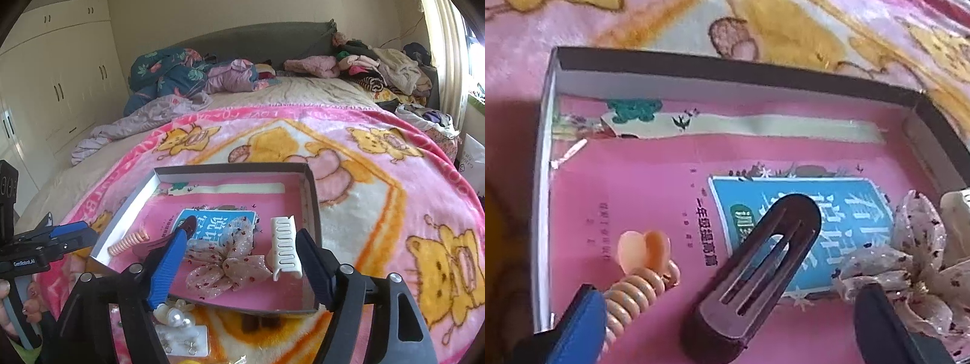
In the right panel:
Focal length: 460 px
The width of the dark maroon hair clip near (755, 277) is 33 millimeters.
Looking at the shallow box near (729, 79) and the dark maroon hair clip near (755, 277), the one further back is the shallow box.
